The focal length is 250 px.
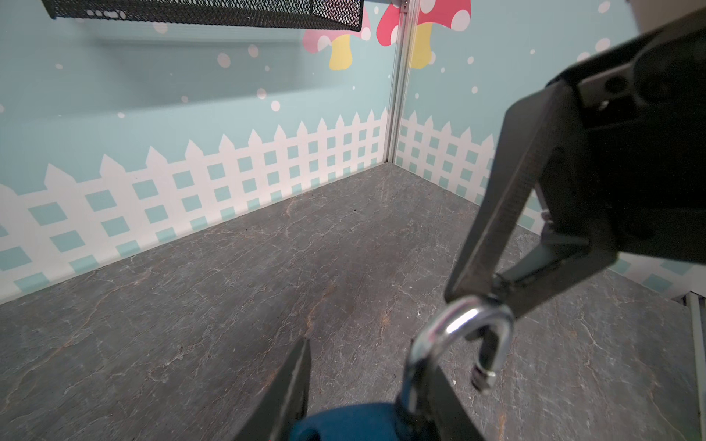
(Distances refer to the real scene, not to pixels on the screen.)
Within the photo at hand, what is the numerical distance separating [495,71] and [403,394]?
68.0 cm

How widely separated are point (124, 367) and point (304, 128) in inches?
20.29

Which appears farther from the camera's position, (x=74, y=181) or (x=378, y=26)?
(x=378, y=26)

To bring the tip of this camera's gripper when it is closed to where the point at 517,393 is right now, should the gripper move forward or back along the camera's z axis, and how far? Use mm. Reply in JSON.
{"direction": "forward", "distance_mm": 209}

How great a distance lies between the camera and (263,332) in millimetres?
345

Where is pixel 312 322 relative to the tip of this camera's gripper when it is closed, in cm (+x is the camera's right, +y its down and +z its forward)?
(-6.5, 9.9, 26.7)

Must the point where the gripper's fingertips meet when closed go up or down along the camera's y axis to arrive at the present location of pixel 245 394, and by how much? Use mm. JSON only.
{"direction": "down", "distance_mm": 146}

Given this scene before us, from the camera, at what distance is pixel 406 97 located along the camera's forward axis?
0.764 m

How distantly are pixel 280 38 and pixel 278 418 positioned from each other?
1.947ft

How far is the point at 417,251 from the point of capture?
494mm

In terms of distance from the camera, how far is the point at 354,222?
1.835 feet

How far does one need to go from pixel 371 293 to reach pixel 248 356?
194 millimetres

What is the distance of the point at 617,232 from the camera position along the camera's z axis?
0.309 feet

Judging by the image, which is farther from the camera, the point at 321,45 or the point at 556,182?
the point at 321,45

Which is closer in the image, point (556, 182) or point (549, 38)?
point (556, 182)

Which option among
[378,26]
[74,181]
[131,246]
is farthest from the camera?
[378,26]

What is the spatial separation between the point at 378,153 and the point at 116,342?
74.4cm

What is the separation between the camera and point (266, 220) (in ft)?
1.777

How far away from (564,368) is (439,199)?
403mm

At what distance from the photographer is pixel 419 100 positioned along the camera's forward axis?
736 mm

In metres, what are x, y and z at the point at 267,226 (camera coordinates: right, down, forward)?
(-0.193, 0.026, 0.527)

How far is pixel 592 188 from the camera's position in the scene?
90 millimetres

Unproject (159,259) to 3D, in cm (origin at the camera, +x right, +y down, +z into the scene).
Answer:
(-35.1, 7.6, 43.5)

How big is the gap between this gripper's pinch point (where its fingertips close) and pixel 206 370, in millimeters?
307

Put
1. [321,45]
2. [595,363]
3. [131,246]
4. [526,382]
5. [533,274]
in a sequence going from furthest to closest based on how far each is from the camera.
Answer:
[321,45] → [131,246] → [595,363] → [526,382] → [533,274]

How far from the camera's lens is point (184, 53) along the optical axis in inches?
16.21

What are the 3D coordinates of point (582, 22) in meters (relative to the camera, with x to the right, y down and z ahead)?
(0.403, -0.319, 0.441)
